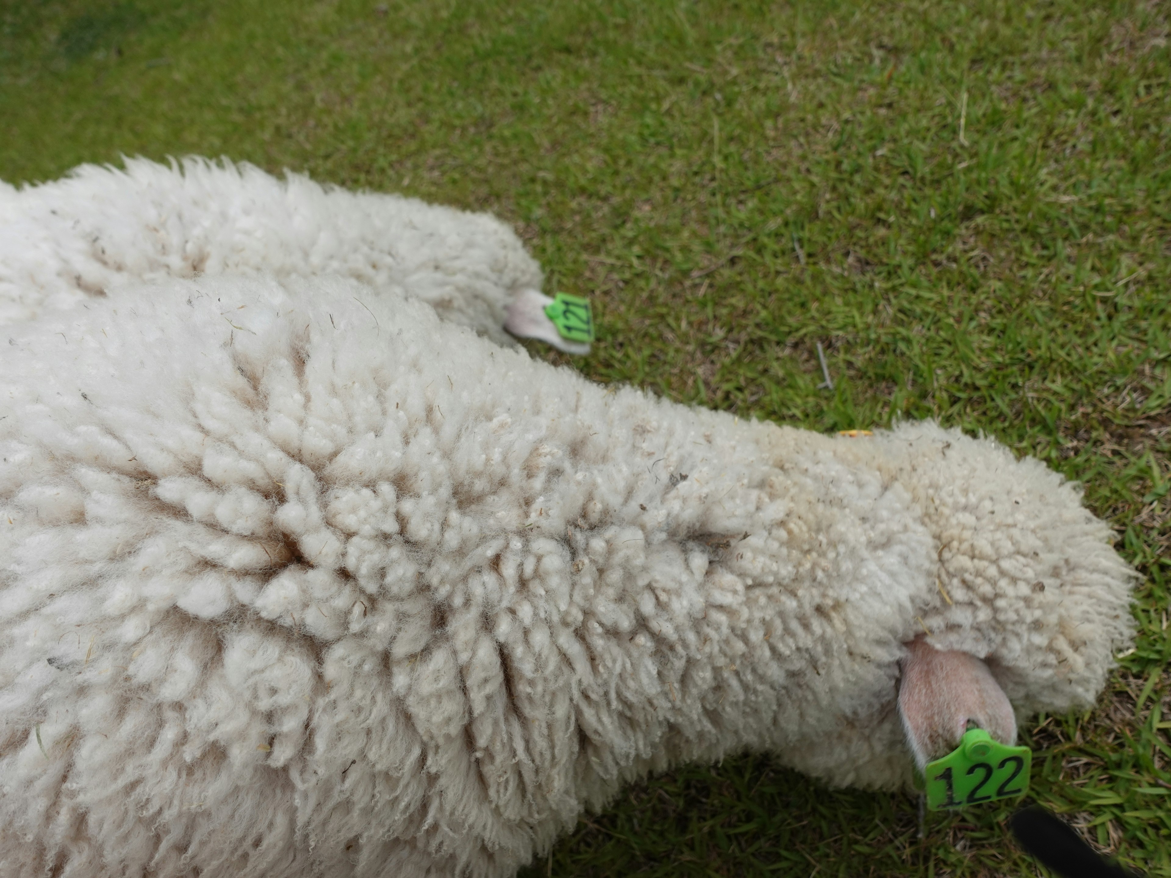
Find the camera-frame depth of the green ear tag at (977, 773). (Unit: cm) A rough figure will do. 32 cm.
